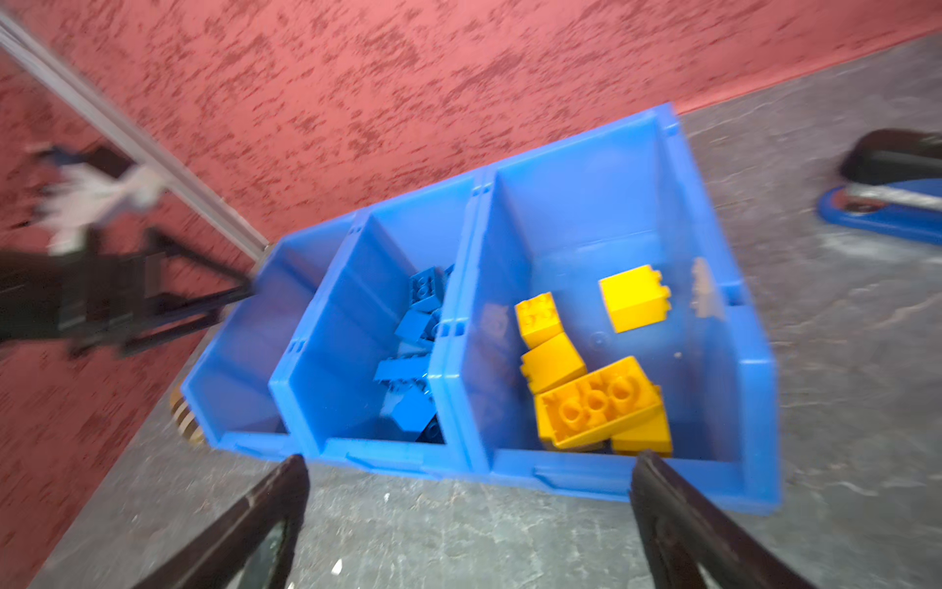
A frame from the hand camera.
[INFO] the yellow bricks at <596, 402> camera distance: 0.205 m
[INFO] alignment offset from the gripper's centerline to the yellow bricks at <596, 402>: 0.080 m to the right, 0.062 m down
